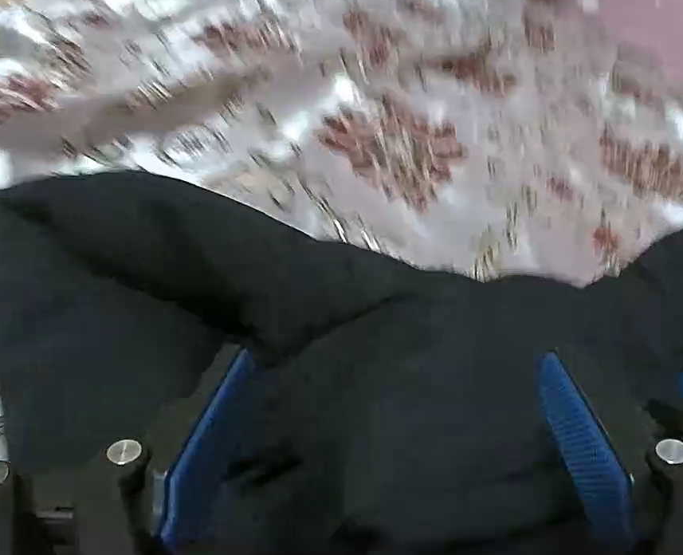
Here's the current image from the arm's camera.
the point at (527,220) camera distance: 0.438 meters
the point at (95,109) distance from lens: 0.350 meters
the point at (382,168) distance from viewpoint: 0.454 meters
